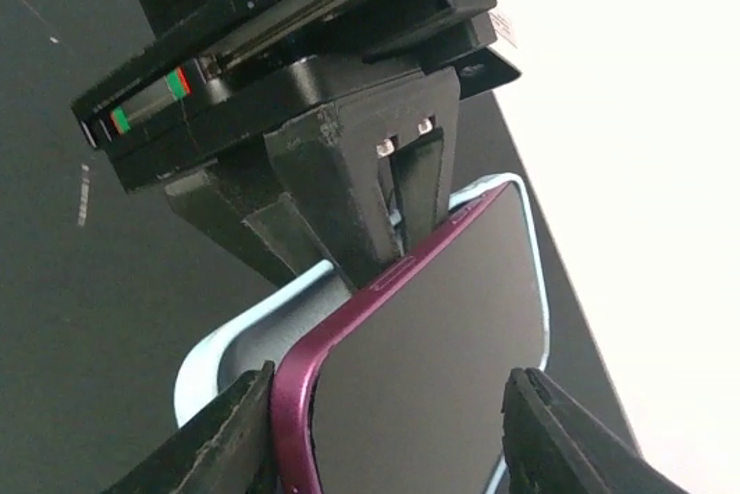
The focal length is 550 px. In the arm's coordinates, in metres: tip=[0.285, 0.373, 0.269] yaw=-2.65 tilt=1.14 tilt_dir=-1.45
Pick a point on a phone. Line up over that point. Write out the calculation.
Phone: at (385, 408)
Spot straight below the gripper: (385, 401)
Gap right in the picture ≈ 0.002 m
Gap up in the picture ≈ -0.001 m
Picture right, in the arm's axes = (cos(yaw), sin(yaw)) = (cos(-2.65), sin(-2.65)) = (-0.882, -0.472)
Picture up, in the arm's axes = (-sin(yaw), cos(yaw)) = (0.472, -0.882)
Move = gap right × picture right + gap up × picture up = 0.002 × (-0.882, -0.472) + (-0.001) × (0.472, -0.882) = (-0.002, 0.000) m
Target = tip + move = (0.285, 0.373) + (-0.002, 0.000) = (0.283, 0.373) m
Distance to move = √((-0.002)² + 0.000²) = 0.002 m
Lined up to begin with (within 0.02 m)? 0.002 < 0.02, so yes
